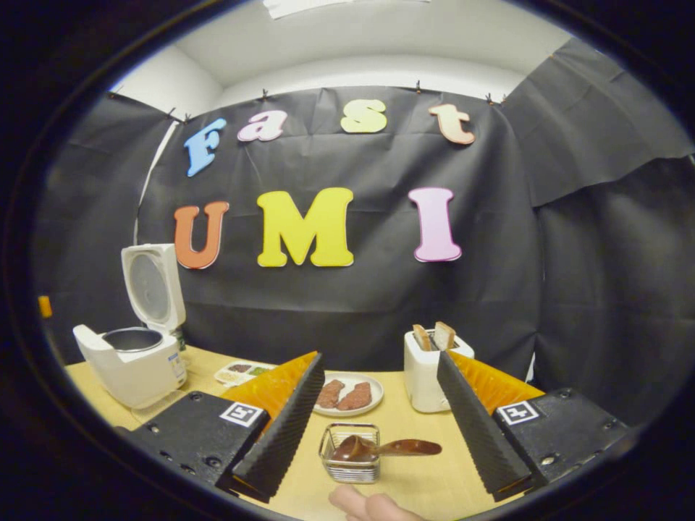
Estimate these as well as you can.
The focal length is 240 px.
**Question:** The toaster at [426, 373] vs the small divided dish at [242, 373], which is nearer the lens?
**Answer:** The toaster.

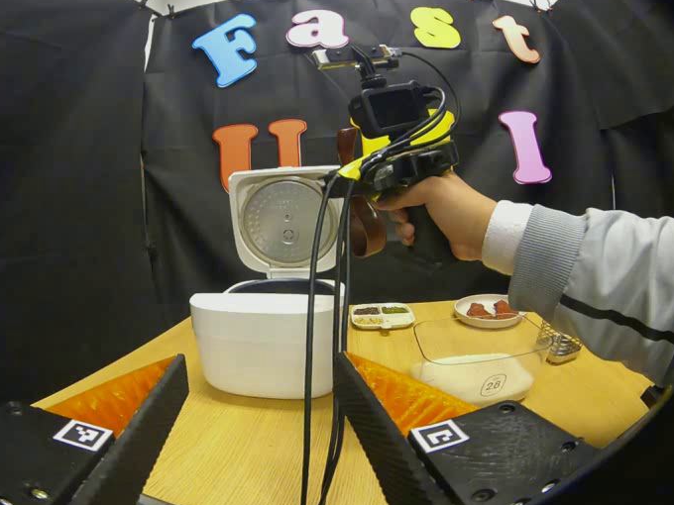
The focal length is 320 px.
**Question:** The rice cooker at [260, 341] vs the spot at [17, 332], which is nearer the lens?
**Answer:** The rice cooker at [260, 341].

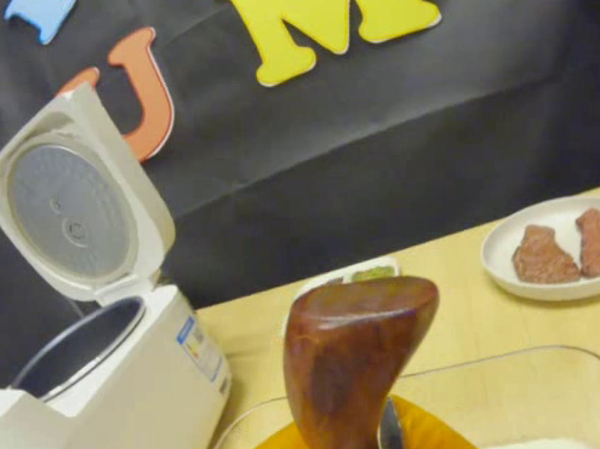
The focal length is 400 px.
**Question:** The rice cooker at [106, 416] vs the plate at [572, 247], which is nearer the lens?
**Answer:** The rice cooker.

